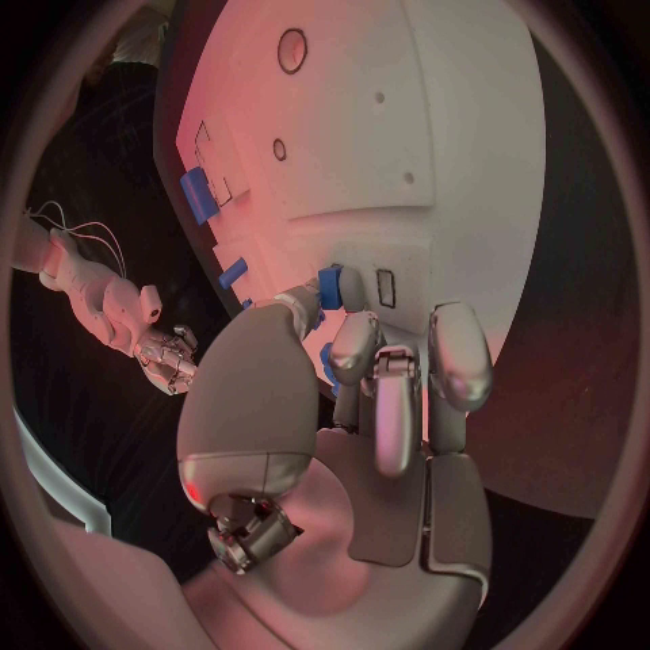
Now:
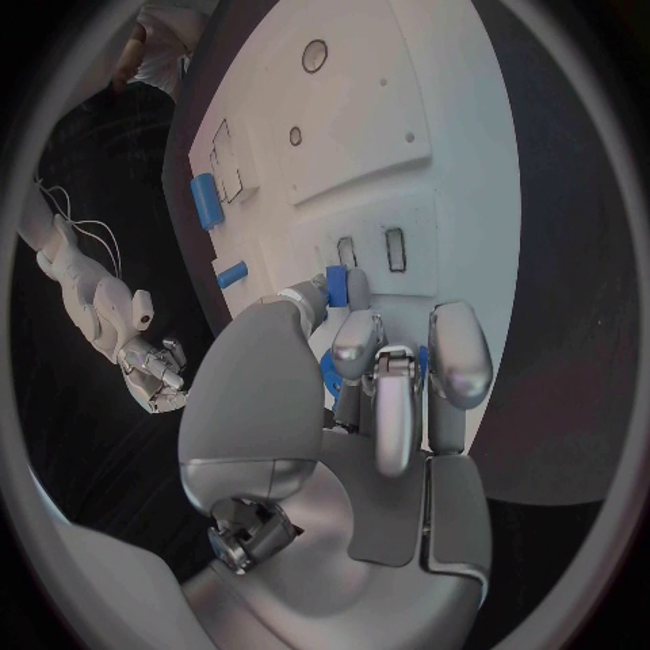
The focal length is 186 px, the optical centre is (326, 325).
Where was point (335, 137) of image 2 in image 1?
[322, 160]
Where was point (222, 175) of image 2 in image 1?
[211, 175]
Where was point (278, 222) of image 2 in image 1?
[272, 228]
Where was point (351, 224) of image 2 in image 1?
[343, 253]
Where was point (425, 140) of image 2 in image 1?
[428, 185]
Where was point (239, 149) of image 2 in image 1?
[223, 154]
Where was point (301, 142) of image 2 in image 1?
[286, 158]
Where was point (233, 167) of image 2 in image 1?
[219, 173]
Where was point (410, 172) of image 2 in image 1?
[408, 212]
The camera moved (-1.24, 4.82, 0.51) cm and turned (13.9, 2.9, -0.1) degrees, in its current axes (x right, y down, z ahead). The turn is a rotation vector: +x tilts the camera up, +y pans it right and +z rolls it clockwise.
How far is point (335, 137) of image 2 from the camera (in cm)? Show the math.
Match in image 1: (322, 160)
Lens distortion: too large to triangulate
Depth ≈ 9.8 cm
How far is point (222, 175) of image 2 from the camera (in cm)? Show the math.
Match in image 1: (211, 175)
Lens distortion: too large to triangulate
Depth ≈ 16.5 cm
